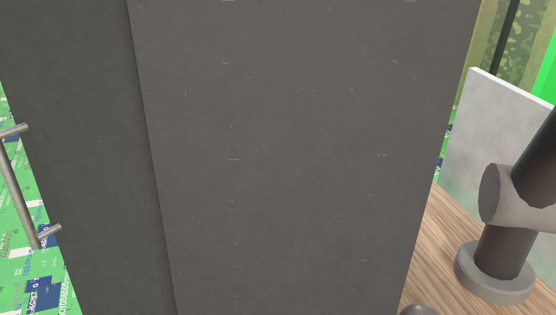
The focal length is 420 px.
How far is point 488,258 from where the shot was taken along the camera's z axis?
2.377 ft

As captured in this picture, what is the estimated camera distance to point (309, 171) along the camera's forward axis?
316mm

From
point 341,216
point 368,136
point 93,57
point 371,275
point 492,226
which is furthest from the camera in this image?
point 492,226

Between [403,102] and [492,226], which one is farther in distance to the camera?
[492,226]

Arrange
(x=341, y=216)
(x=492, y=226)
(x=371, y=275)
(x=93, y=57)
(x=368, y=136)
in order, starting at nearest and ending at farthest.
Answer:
1. (x=93, y=57)
2. (x=368, y=136)
3. (x=341, y=216)
4. (x=371, y=275)
5. (x=492, y=226)

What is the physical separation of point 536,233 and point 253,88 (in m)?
0.615

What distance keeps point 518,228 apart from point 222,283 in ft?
1.723

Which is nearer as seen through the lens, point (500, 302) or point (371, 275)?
point (371, 275)

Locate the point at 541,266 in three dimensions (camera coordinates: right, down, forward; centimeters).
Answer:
(52.2, 21.5, 83.2)

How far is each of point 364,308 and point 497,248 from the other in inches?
16.13

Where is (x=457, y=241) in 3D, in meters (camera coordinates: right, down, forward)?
(0.369, 0.171, 0.859)

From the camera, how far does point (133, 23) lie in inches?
9.69

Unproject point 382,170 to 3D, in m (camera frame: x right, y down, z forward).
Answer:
(0.080, 0.010, 0.322)

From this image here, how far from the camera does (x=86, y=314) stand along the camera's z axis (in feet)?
1.907

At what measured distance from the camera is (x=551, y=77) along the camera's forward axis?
1.690m

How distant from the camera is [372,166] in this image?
318 millimetres

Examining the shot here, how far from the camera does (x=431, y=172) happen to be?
0.327m

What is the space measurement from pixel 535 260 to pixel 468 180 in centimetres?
22.2

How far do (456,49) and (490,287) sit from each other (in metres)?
0.584

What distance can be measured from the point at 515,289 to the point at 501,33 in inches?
79.36

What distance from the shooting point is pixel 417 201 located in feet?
1.122

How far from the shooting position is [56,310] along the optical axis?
151.3 cm

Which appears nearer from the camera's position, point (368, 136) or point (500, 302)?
point (368, 136)
